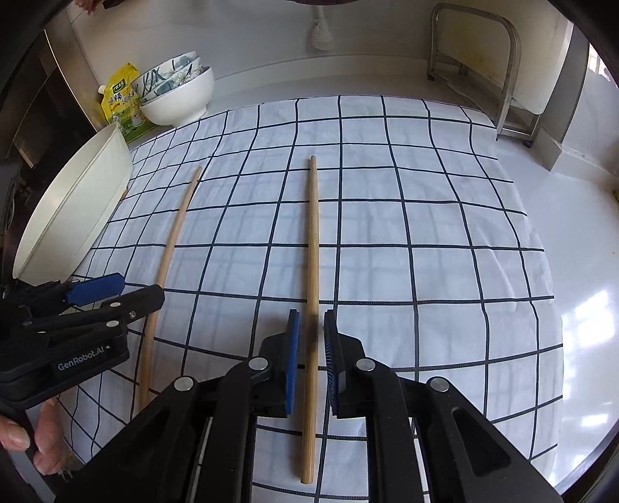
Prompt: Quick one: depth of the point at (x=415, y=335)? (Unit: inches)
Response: 4.7 inches

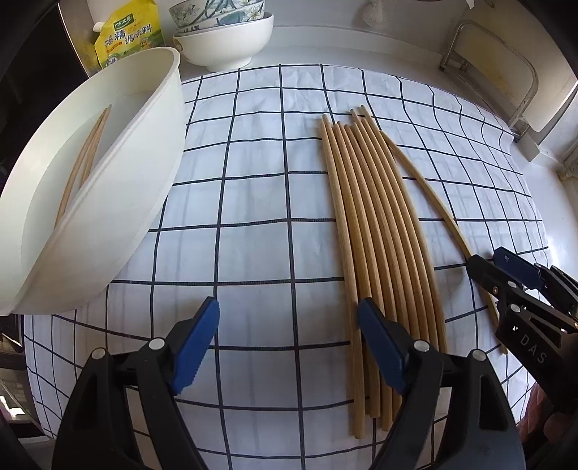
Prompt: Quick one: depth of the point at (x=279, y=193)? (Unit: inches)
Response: 6.0 inches

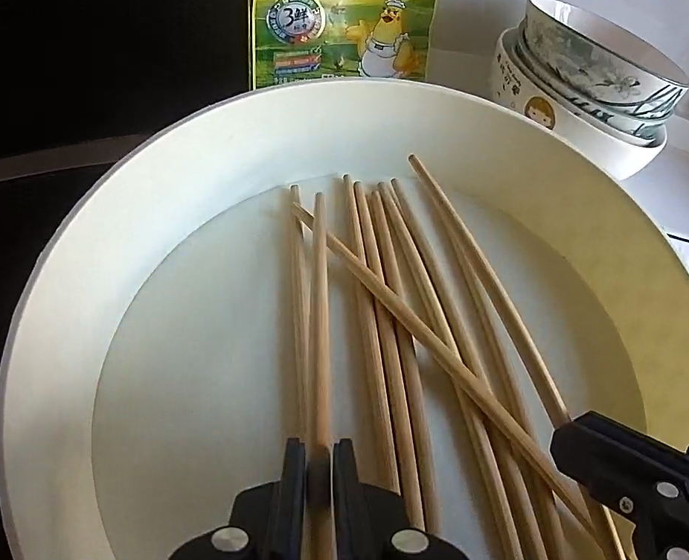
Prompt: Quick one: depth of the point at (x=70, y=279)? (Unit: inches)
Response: 5.6 inches

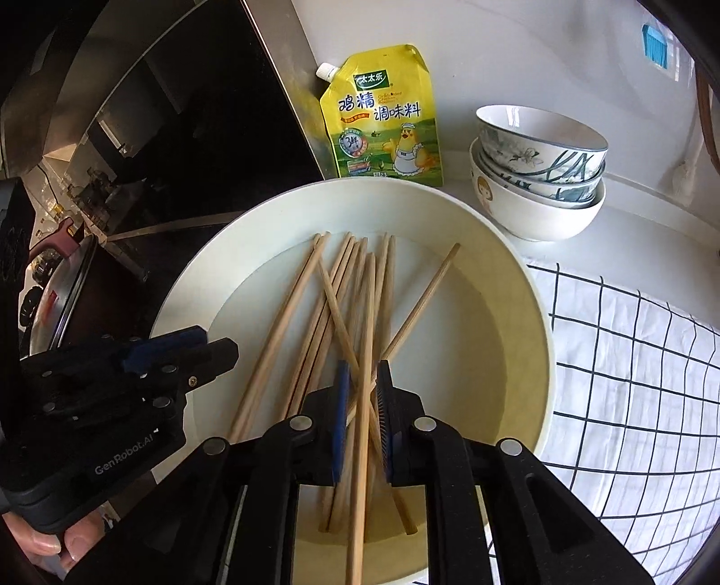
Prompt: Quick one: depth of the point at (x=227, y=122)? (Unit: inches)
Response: 8.9 inches

